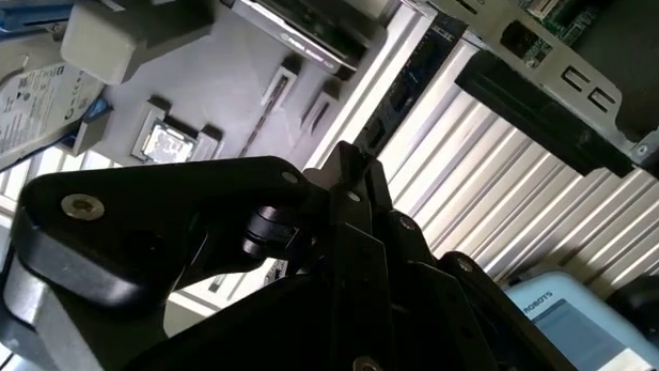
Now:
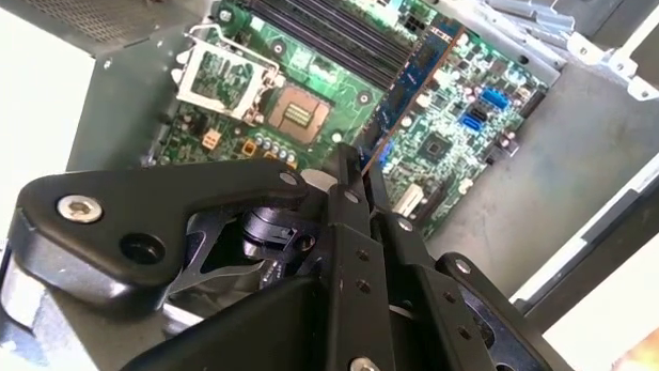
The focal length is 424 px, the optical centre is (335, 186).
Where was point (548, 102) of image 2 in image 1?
out of view
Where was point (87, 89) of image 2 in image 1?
out of view
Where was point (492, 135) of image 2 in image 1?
out of view
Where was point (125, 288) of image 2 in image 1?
on the gripper
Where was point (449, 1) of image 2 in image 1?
out of view
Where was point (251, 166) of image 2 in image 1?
on the gripper
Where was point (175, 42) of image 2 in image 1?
out of view
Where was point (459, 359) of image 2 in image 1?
on the gripper
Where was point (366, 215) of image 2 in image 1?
on the gripper
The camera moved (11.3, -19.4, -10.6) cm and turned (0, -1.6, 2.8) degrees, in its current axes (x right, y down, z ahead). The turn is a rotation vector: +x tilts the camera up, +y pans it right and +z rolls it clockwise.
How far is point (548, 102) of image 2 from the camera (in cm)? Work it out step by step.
Same point in image 1: out of view, so can't triangulate
Depth: about 32.2 cm
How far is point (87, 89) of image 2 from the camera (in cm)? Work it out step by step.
Same point in image 1: out of view, so can't triangulate
Depth: about 18.8 cm
